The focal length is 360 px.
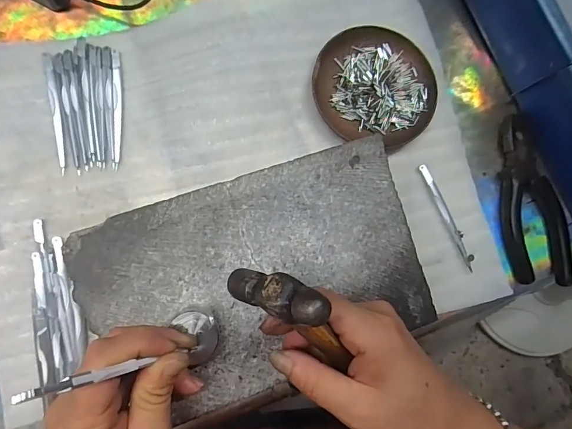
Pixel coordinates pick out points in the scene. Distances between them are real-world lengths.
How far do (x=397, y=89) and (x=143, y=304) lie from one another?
0.296 meters

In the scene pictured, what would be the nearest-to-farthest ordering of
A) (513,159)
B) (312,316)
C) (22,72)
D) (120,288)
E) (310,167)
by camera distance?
(312,316) → (120,288) → (310,167) → (22,72) → (513,159)

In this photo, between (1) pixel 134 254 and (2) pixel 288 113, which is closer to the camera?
(1) pixel 134 254

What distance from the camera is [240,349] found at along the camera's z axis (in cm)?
25.7

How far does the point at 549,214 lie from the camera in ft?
1.176

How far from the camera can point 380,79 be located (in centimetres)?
35.4

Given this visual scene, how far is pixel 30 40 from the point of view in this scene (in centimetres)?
31.7

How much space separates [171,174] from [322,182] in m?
0.134

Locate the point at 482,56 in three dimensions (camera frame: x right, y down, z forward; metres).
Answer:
(0.202, -0.163, 0.381)

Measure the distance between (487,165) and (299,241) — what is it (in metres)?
0.225

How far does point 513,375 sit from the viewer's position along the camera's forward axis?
940 millimetres

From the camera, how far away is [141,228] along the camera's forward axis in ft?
0.836

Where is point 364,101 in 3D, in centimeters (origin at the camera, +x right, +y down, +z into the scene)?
(7.5, -10.8, 34.7)

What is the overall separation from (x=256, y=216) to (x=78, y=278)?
13.1 cm

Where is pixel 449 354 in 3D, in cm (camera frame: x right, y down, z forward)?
(40.3, 34.5, 90.9)

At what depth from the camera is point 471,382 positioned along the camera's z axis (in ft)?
2.961

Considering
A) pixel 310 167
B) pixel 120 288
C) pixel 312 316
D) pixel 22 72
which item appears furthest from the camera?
pixel 22 72

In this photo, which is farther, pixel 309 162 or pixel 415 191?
pixel 415 191

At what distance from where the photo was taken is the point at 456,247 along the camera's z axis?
347mm

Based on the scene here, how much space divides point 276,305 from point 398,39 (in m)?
0.302

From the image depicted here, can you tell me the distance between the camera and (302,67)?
337 millimetres

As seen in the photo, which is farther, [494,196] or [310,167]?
[494,196]

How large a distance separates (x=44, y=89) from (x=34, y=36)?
0.176ft
